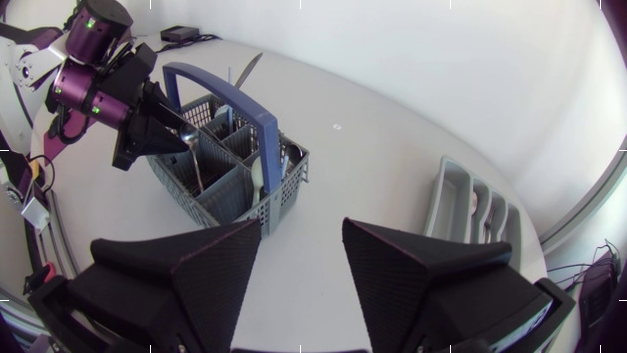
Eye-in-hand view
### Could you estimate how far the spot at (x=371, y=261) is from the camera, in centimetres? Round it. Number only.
8

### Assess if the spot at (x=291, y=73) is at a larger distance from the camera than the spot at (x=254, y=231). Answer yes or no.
yes

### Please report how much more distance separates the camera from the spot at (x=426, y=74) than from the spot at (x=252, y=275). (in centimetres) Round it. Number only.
28

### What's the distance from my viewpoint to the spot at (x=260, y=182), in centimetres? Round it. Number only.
25

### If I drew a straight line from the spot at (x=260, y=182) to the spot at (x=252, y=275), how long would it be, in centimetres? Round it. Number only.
14

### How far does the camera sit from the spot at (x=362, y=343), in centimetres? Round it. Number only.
23

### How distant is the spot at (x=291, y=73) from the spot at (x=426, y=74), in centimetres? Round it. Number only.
44

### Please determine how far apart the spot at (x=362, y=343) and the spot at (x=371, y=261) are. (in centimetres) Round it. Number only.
26

